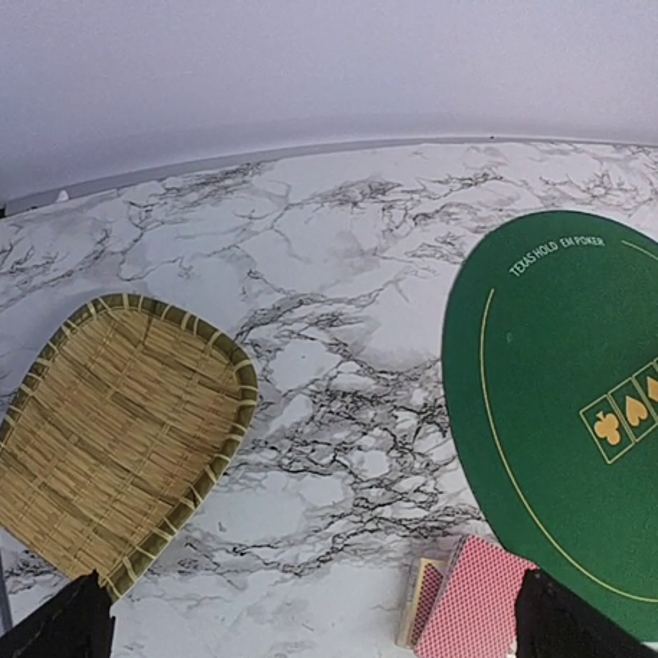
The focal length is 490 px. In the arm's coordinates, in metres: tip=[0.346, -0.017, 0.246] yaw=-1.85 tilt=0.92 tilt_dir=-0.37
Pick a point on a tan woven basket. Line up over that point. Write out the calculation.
Tan woven basket: at (130, 416)
Where the gripper would land: (273, 596)
Error right in the image: about -0.110 m
Error up in the image: about 0.126 m
Image right, in the arm's axes = (cos(yaw), sin(yaw)) = (cos(-1.85), sin(-1.85)) = (-0.276, -0.961)
Image up, in the arm's axes = (-sin(yaw), cos(yaw)) = (0.961, -0.276)
Move = error right * image right + error up * image up = -0.110 * (-0.276, -0.961) + 0.126 * (0.961, -0.276) = (0.151, 0.071) m
New position = tip + move = (0.346, -0.017) + (0.151, 0.071) = (0.497, 0.054) m
Length of the move = sqrt(0.151^2 + 0.071^2) = 0.167 m
Lined up before the move (within 0.02 m)? 0.167 >= 0.02, so no
